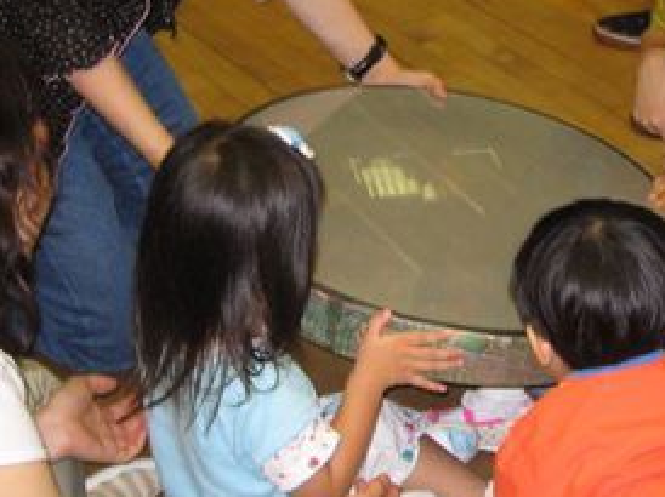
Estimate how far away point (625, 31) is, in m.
3.287
